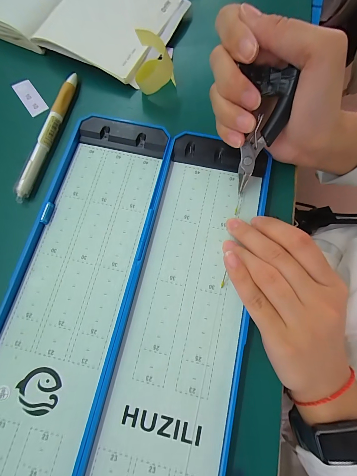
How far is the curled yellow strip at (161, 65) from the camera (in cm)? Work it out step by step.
Opposite edges: (147, 30), (147, 95)
Real size parallel to the image plane ≈ 6.2 cm
Size in the image = 95 - 30 = 65 px
Focal length ≈ 230 px
Distance from the camera = focal length * real size / size in the image = 230 * 6.2 / 65 = 21.9 cm
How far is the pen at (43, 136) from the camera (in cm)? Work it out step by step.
Opposite edges: (75, 73), (18, 201)
Real size parallel to the image plane ≈ 13.0 cm
Size in the image = sqrt((75 - 18)^2 + (201 - 73)^2) = 140 px
Distance from the camera = focal length * real size / size in the image = 230 * 13.0 / 140 = 21.4 cm
